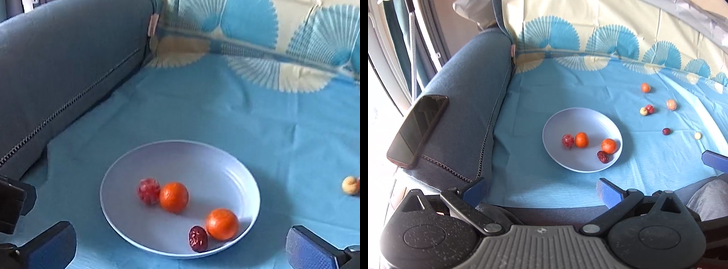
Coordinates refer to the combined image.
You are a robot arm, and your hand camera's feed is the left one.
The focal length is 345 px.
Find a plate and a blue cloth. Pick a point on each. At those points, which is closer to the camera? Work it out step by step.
Plate: at (139, 239), depth: about 37.9 cm
Blue cloth: at (277, 124), depth: about 58.7 cm
Comparison: 37.9 < 58.7
Answer: plate
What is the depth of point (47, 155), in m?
0.484
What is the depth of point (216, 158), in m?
0.482
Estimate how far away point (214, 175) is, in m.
0.470
